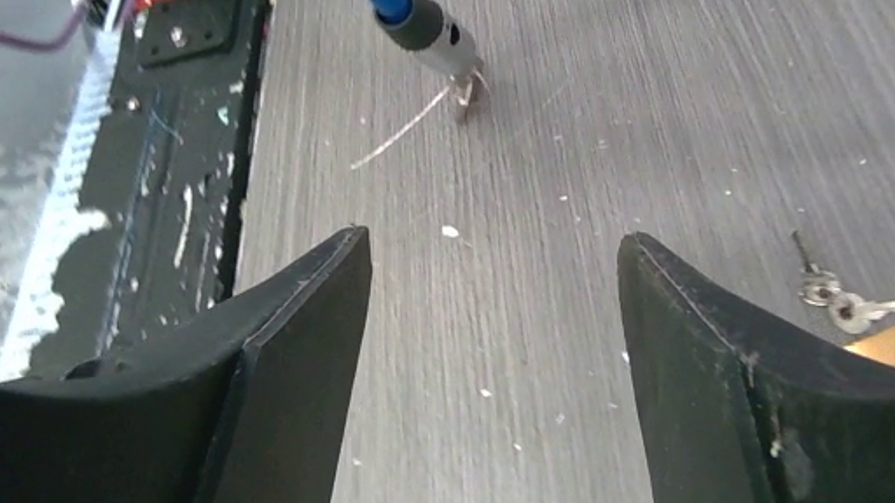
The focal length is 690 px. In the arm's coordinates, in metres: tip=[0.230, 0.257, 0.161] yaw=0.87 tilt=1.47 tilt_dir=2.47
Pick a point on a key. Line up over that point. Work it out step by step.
Key: pixel (820, 285)
Going straight down, the gripper lands at: (583, 414)
Gap right in the image ≈ 0.099 m
Gap up in the image ≈ 0.043 m
Image right, in the arm's axes = (cos(yaw), sin(yaw)) = (cos(0.87), sin(0.87)) = (0.645, 0.764)
Image up, in the arm's axes = (-sin(yaw), cos(yaw)) = (-0.764, 0.645)
Move = gap right · image right + gap up · image up = 0.099 · (0.645, 0.764) + 0.043 · (-0.764, 0.645) = (0.031, 0.103) m
New position = tip + move = (0.230, 0.257) + (0.031, 0.103) = (0.261, 0.360) m
Length of the move = √(0.031² + 0.103²) = 0.108 m
Lined up to begin with (within 0.02 m)? 0.108 ≥ 0.02, so no
